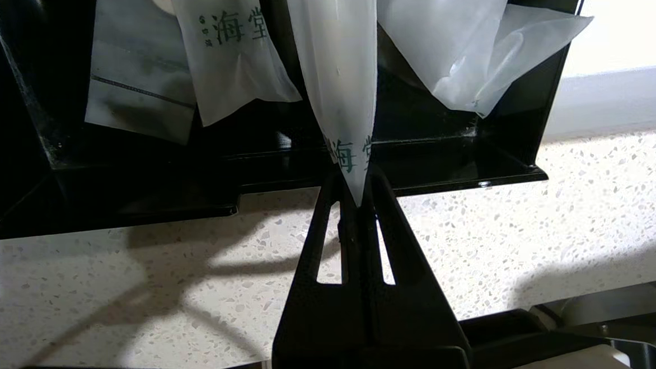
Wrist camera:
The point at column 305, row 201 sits 191 mm from the camera.
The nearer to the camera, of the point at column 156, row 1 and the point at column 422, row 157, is the point at column 156, row 1.
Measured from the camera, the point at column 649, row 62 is 199 mm away.
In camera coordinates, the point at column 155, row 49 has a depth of 136 mm.
